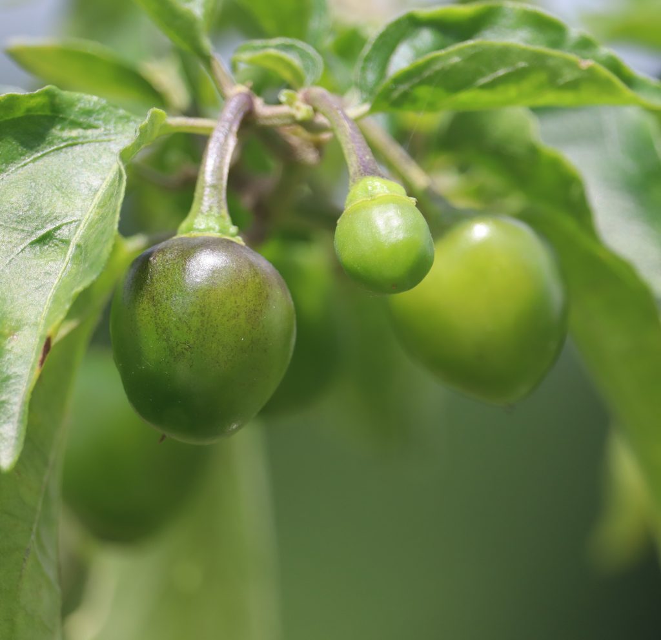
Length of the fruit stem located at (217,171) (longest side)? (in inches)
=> 0.6 in
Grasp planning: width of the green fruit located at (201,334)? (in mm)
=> 18 mm
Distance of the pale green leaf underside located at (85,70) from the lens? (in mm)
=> 172 mm
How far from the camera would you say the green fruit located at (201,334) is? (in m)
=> 0.119 m
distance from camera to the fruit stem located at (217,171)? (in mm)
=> 128 mm
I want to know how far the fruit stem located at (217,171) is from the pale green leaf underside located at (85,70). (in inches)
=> 2.1 in
